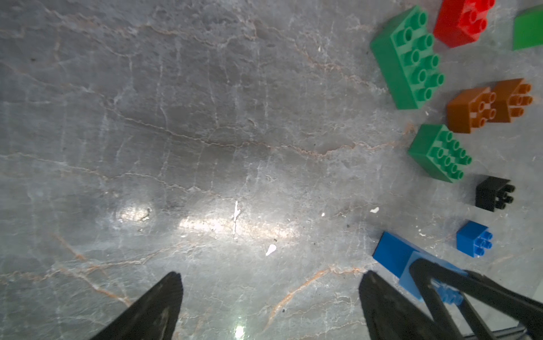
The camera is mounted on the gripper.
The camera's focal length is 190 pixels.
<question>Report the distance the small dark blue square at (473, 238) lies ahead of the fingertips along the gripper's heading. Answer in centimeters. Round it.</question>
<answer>12 cm</answer>
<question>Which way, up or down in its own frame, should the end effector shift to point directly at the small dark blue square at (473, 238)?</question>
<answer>down</answer>
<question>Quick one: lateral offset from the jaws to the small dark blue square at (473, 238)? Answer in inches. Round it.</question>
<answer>11 in right</answer>
